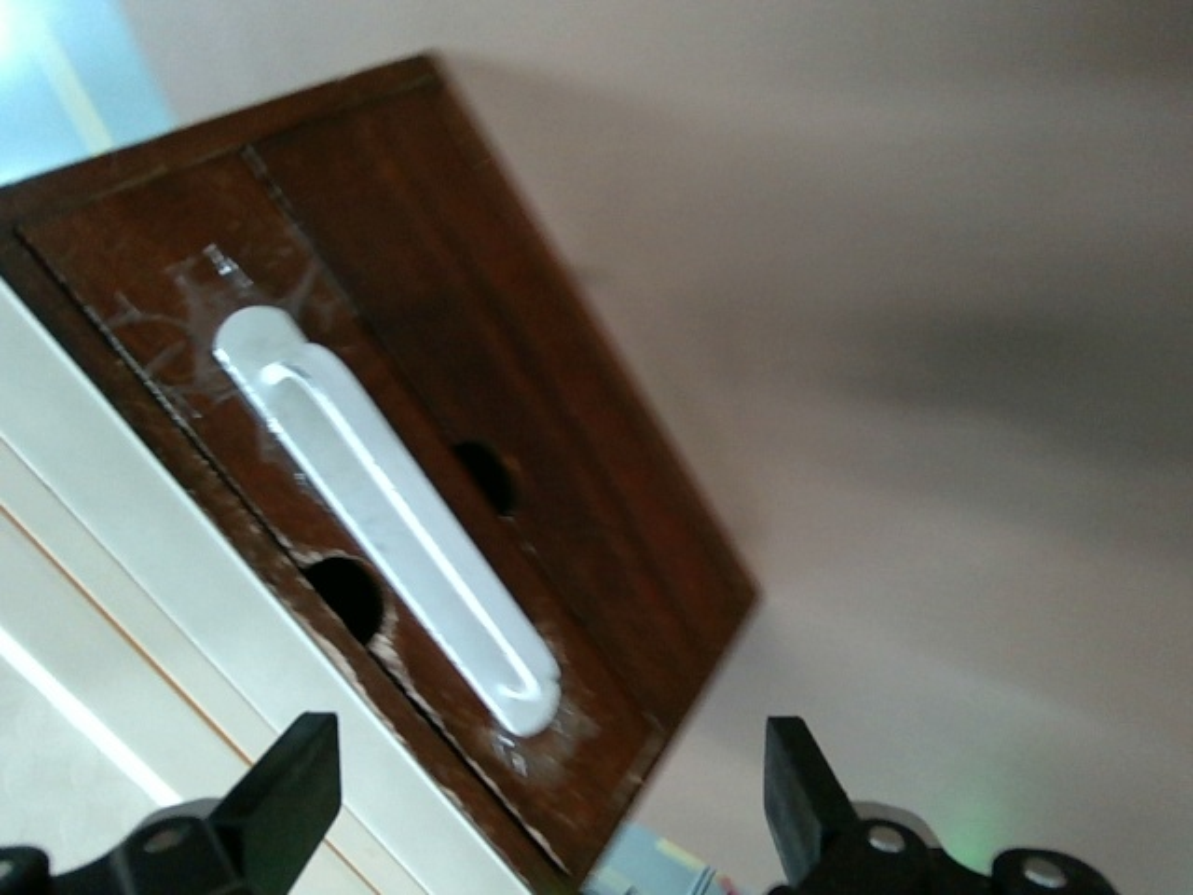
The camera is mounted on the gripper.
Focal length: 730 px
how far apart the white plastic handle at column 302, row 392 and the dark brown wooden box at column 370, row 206 95 millimetres
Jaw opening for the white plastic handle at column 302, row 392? 36 millimetres
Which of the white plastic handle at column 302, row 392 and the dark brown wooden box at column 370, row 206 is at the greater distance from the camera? The dark brown wooden box
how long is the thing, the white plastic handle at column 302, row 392 203 millimetres
